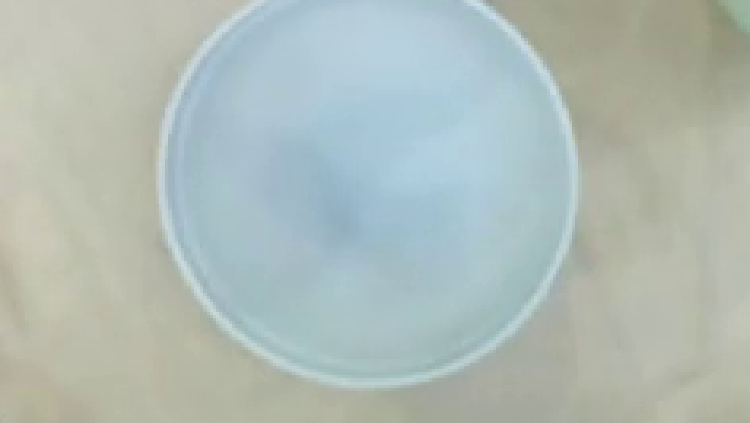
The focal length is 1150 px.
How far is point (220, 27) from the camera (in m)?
0.342
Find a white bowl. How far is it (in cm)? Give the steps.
Position in the image: (367, 144)
Opposite edges: (160, 178), (576, 178)
Size in pixels = 576 − 160 = 416 px
Actual size ≈ 12.3 cm
Distance = focal length × actual size ÷ size in pixels = 1150 × 12.3 ÷ 416 = 34.0 cm
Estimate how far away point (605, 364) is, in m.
0.376
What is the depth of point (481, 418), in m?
0.379
